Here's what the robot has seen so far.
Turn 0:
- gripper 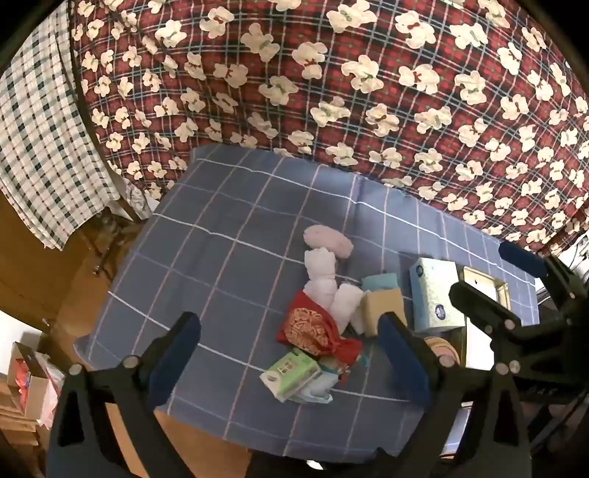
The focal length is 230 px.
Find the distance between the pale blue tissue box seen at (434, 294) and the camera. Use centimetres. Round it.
Estimated at 32 cm.

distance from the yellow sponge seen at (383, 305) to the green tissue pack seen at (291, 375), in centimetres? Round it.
Looks like 15 cm.

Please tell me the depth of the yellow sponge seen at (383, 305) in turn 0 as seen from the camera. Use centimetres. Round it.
28 cm from the camera.

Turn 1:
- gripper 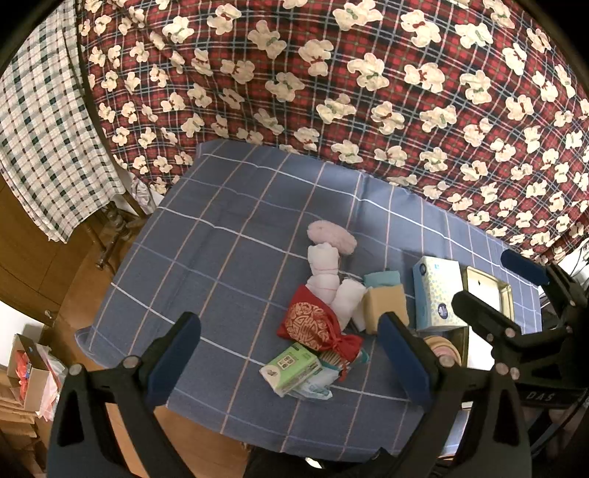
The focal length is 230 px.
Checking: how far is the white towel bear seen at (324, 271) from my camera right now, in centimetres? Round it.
Depth: 32 cm.

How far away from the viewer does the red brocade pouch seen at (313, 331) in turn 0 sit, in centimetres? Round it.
Roughly 27 cm.

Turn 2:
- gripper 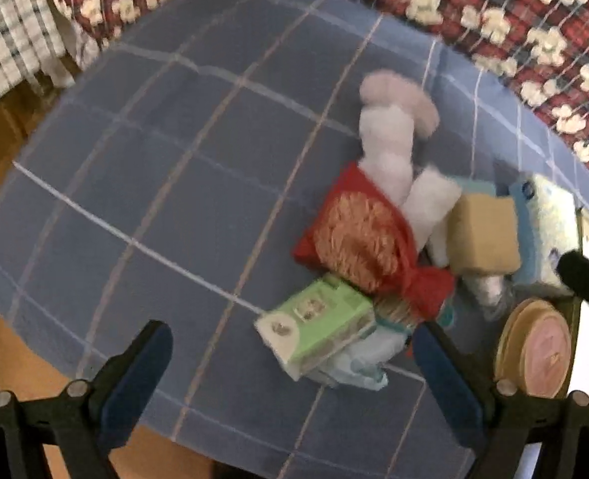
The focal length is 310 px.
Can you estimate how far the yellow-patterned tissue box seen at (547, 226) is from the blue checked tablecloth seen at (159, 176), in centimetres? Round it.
Just about 38 cm.

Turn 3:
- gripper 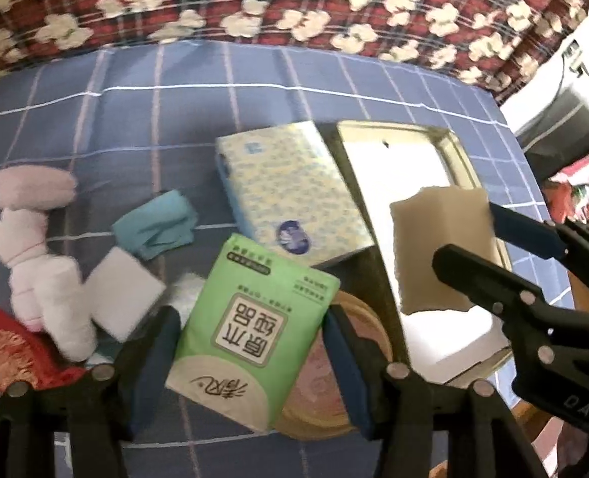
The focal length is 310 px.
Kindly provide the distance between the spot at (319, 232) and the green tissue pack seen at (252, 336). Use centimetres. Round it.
Looks like 14 cm.

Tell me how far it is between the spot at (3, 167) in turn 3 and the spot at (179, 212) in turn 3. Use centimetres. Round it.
Looks like 22 cm.

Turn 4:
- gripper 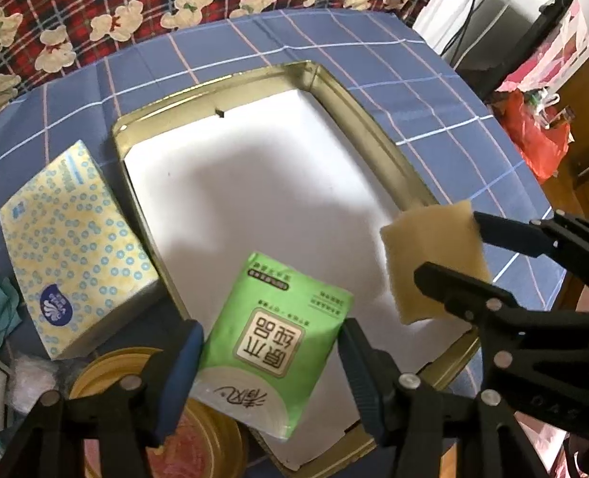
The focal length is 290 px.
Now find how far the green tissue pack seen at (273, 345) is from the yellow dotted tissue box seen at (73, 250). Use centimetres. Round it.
13 cm or so.

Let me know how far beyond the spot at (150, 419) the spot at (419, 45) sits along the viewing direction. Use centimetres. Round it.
Approximately 35 cm.

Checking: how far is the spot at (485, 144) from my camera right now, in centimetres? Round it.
It's roughly 34 cm from the lens.

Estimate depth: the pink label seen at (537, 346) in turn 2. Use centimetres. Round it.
The pink label seen at (537, 346) in turn 2 sits about 20 cm away.

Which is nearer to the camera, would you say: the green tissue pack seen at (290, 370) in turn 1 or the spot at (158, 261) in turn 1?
The green tissue pack seen at (290, 370) in turn 1, it seems.

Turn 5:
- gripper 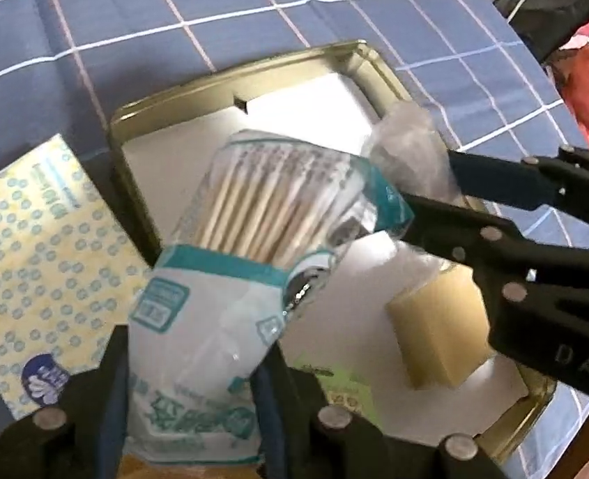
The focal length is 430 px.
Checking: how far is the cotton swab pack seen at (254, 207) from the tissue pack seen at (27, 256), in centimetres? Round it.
Approximately 12 cm.

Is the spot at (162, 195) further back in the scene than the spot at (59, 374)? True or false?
true

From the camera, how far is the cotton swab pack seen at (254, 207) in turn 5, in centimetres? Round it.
11 cm or so.

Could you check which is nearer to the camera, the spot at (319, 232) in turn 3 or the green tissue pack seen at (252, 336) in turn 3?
That would be the green tissue pack seen at (252, 336) in turn 3.

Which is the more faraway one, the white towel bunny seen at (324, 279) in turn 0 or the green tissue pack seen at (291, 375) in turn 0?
It's the white towel bunny.

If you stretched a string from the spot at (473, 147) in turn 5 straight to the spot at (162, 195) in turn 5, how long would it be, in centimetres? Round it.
28 cm or so.

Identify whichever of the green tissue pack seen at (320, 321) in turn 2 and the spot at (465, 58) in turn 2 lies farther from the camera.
The spot at (465, 58) in turn 2, by depth.

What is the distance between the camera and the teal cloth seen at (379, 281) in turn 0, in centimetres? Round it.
The camera is 36 cm from the teal cloth seen at (379, 281) in turn 0.

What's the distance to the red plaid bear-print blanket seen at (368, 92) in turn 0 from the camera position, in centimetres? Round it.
31 cm.

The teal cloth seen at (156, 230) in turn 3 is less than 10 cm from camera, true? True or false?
false

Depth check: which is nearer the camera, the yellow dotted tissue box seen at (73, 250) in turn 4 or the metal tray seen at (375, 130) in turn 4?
Should be the yellow dotted tissue box.

